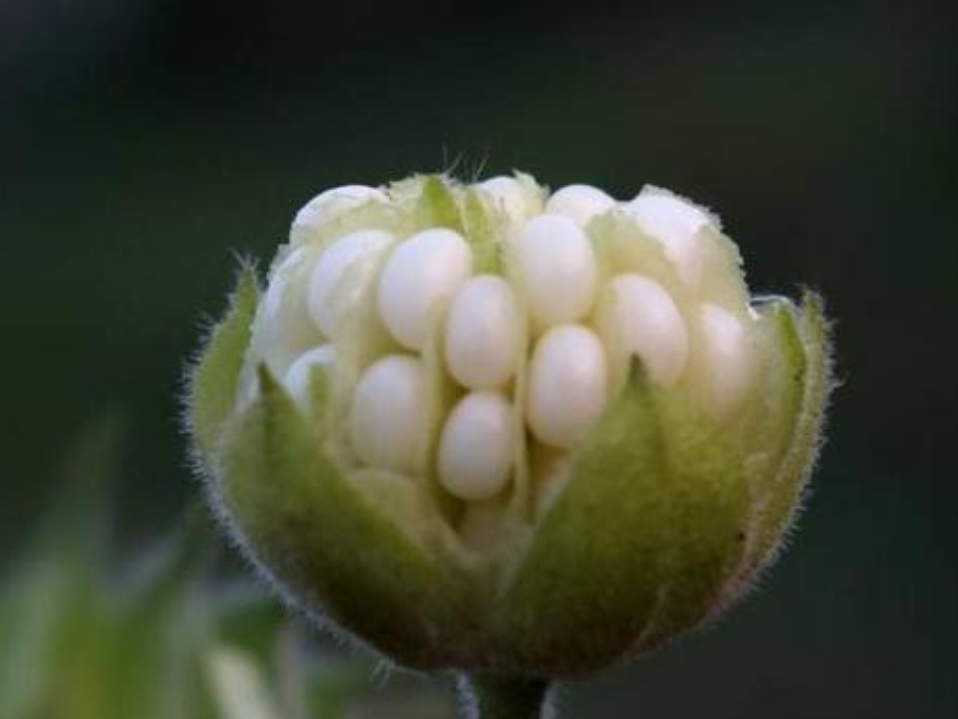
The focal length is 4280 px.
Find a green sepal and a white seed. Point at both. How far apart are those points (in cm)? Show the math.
Green sepal: pixel (632, 536), depth: about 14.6 cm
White seed: pixel (565, 384), depth: about 14.8 cm
Difference across the image: about 0.6 cm
Depth difference = 14.8 - 14.6 = 0.2 cm
Distance = sqrt(difference across the image^2 + depth difference^2) = sqrt(0.6^2 + 0.2^2) = 0.6 cm
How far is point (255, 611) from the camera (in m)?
0.198
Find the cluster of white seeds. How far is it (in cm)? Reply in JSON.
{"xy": [494, 328], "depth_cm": 14.9}
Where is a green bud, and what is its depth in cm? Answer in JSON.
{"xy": [509, 419], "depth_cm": 14.8}
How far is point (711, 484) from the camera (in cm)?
14.6
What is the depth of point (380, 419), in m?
0.148
